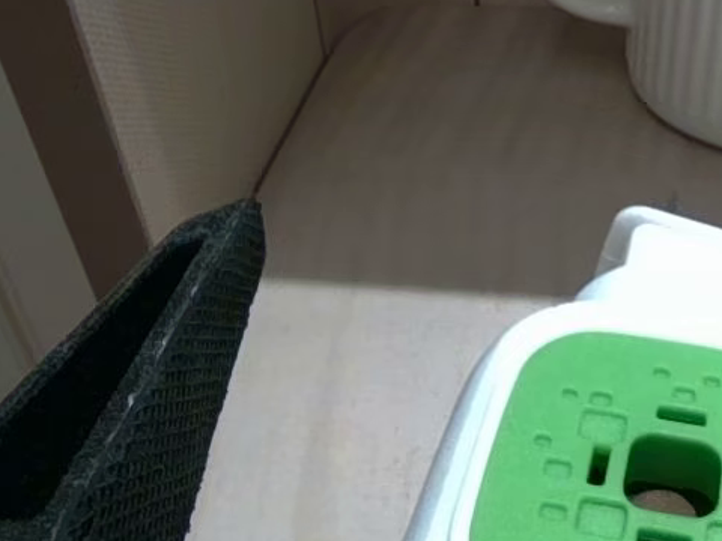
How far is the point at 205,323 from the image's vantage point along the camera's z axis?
4.27 inches

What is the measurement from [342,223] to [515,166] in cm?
5.2

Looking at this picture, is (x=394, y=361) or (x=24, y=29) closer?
(x=24, y=29)

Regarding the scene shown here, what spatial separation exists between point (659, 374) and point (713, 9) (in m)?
0.189

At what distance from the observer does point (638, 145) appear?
0.902ft

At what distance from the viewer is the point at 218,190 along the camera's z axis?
0.839ft

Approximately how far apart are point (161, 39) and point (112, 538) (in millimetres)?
158

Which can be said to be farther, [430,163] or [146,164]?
[430,163]

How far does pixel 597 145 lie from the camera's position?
0.907 ft

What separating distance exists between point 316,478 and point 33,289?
41.7 centimetres

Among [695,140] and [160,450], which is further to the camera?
[695,140]

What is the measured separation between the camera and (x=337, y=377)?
0.714ft

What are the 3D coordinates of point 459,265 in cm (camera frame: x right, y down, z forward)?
(2.5, -0.1, 24.2)

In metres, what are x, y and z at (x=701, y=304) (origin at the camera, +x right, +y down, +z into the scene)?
(0.037, 0.004, 0.101)

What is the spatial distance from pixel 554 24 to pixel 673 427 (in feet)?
0.877

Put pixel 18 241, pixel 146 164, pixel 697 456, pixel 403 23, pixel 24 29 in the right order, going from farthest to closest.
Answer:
1. pixel 18 241
2. pixel 403 23
3. pixel 146 164
4. pixel 24 29
5. pixel 697 456

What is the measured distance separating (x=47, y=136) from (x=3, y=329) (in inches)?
17.00

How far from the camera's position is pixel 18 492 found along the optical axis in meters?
0.091

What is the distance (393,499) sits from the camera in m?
0.191

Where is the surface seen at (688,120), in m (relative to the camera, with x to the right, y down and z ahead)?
(0.094, -0.044, 0.272)

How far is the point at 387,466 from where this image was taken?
197 mm

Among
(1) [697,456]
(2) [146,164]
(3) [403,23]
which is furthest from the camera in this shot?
(3) [403,23]

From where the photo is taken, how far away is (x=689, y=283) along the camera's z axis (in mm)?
106
